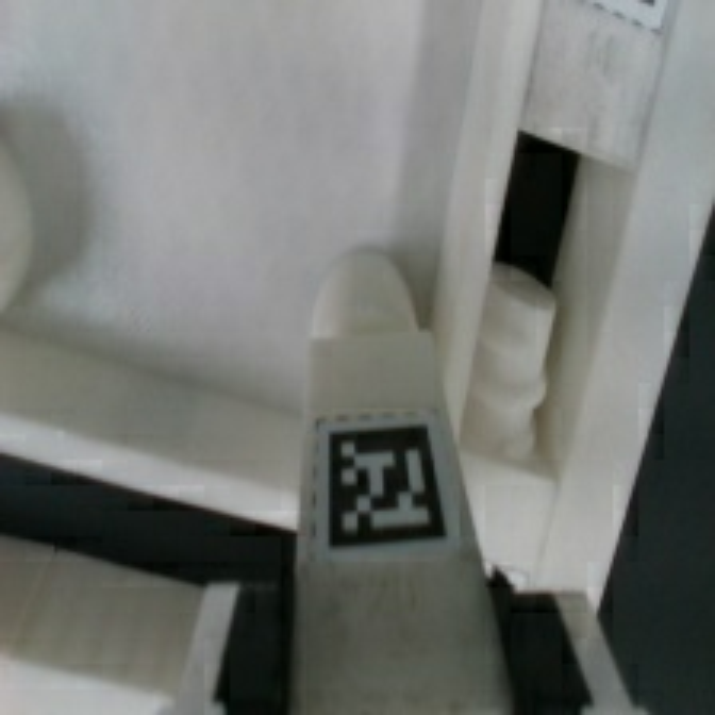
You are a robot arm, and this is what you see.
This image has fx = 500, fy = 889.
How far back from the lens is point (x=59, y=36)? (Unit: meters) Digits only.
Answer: 0.133
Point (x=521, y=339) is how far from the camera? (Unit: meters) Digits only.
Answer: 0.138
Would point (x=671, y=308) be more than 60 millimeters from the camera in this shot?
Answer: yes
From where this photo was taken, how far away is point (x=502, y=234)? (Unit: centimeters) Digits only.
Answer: 15.3
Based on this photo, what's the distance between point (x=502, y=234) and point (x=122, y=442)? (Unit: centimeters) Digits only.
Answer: 11.4
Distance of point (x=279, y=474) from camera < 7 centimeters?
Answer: no
